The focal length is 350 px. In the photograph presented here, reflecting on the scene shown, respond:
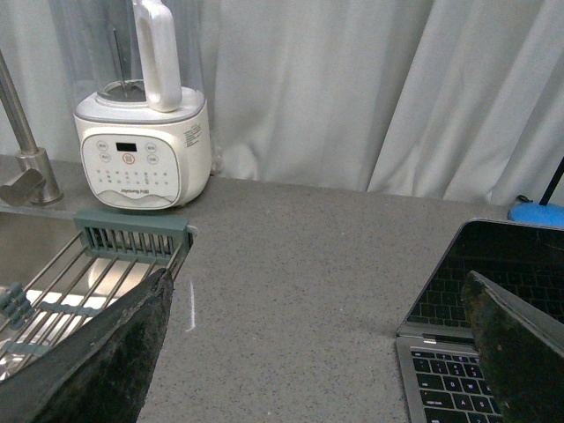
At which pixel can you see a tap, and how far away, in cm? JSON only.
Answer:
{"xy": [22, 141], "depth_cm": 56.9}

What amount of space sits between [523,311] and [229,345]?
0.37 metres

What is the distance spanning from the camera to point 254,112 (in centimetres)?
70.9

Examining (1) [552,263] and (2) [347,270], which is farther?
(2) [347,270]

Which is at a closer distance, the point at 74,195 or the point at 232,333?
the point at 232,333

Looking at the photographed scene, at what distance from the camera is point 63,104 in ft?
2.32

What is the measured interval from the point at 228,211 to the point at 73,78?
0.32m

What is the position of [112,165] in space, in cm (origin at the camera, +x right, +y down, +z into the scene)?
(-26.7, -8.1, 55.1)

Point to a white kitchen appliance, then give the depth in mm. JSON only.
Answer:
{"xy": [144, 144], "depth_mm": 533}

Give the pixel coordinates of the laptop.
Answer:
(458,352)

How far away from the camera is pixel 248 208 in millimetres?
655

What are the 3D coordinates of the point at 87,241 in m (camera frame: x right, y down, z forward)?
(-0.348, 0.044, 0.625)

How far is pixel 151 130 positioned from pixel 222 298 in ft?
0.89

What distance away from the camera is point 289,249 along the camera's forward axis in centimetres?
56.4

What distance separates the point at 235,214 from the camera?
2.086 feet

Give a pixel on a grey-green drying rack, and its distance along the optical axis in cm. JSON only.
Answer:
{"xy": [132, 233], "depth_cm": 61.6}

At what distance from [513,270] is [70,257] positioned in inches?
25.52

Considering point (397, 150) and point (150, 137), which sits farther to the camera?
point (397, 150)

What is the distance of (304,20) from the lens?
587mm

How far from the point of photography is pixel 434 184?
0.72 meters

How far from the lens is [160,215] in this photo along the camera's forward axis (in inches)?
24.23
